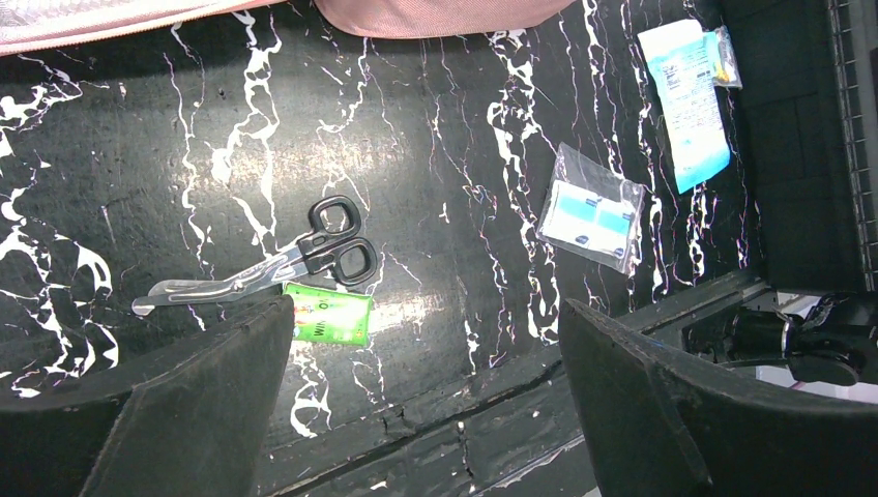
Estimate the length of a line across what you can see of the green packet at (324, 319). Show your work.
True span ~ 3.3 cm
Edge pixels: (322, 341), (328, 290)
Apparent span = sqrt((328 - 322)**2 + (341 - 290)**2) = 51 px
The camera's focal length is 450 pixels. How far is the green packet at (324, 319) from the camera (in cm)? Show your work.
Distance from the camera = focal length * true span / apparent span = 450 * 3.3 / 51 = 29.1 cm
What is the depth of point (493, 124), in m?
0.37
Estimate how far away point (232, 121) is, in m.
0.28
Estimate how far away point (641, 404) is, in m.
0.09
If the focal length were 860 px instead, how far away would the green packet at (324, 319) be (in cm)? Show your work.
Distance from the camera = focal length * true span / apparent span = 860 * 3.3 / 51 = 55.6 cm
